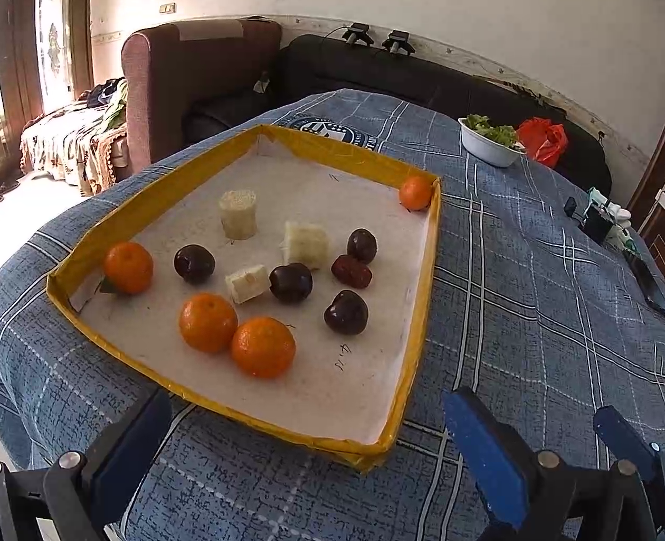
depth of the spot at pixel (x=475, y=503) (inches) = 5
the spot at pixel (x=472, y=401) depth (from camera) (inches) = 4
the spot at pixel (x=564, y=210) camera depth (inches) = 19
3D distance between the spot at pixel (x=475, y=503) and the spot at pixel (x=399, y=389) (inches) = 4
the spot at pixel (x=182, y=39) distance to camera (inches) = 39
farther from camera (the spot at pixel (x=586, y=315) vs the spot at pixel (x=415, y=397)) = spot at pixel (x=586, y=315)
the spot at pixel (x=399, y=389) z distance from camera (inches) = 6
